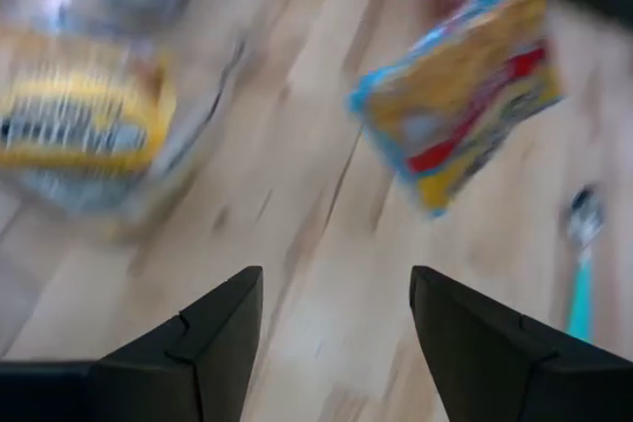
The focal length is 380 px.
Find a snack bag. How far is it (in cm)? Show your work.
Pixel: (441, 104)
Edge pixels: (387, 155), (547, 43)
Apparent size = sqrt((547 - 387)**2 + (155 - 43)**2) = 195 px
True size ~ 10.3 cm
Distance = focal length * true size / apparent size = 380 * 10.3 / 195 = 20.1 cm
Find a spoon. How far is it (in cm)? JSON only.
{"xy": [585, 212], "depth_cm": 38.9}
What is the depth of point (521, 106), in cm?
20.9
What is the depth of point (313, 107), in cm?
37.1
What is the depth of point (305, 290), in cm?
30.8
